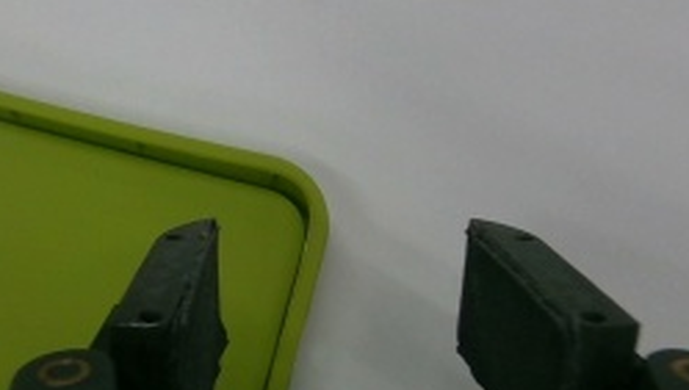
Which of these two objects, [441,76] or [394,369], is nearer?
[394,369]

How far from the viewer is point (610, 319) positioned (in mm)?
72

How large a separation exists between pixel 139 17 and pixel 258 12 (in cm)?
3.2

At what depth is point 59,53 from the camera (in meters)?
0.15

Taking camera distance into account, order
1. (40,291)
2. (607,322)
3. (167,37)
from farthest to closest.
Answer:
1. (167,37)
2. (40,291)
3. (607,322)

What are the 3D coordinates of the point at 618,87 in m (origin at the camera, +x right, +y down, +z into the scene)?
(0.068, -0.027, 0.159)

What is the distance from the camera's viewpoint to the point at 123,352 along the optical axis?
0.219 ft

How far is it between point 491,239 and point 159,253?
50mm

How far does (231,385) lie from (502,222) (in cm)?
7.3

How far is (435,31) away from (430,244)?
0.06 meters

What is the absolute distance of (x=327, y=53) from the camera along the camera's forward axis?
6.22 inches

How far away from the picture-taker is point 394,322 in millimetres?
135

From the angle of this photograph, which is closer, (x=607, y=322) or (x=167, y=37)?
(x=607, y=322)

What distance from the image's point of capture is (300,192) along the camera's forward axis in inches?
5.48

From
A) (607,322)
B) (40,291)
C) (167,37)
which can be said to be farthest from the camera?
(167,37)

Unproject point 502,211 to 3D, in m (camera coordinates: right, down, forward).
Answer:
(0.037, 0.004, 0.146)

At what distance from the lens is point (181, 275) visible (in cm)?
7.9

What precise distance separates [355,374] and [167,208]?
0.06 meters

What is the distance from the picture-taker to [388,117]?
0.15 metres

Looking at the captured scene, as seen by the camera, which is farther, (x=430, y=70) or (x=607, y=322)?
(x=430, y=70)

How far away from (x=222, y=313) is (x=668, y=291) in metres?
0.10

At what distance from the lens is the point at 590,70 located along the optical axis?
0.526 ft

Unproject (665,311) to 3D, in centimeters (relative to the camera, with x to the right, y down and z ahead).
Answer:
(7.1, 2.6, 14.0)
